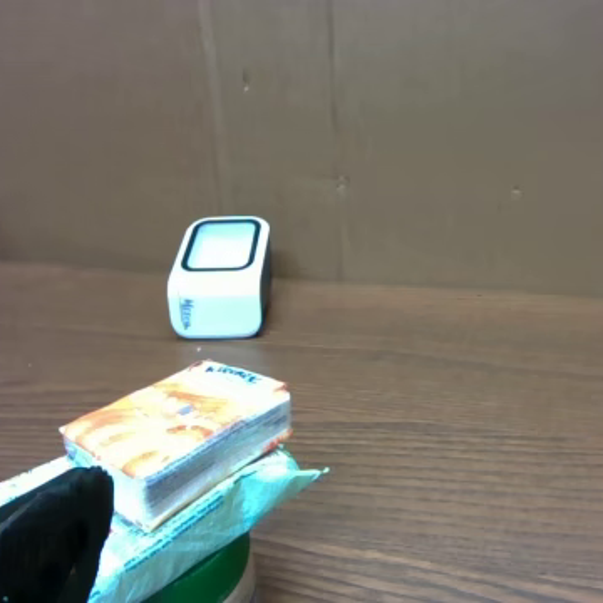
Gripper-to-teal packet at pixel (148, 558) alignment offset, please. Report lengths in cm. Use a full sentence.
You point straight at the teal packet at pixel (148, 558) after moving 7.7cm to the left and 8.6cm down.
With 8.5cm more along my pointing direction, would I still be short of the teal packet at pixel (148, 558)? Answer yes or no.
No
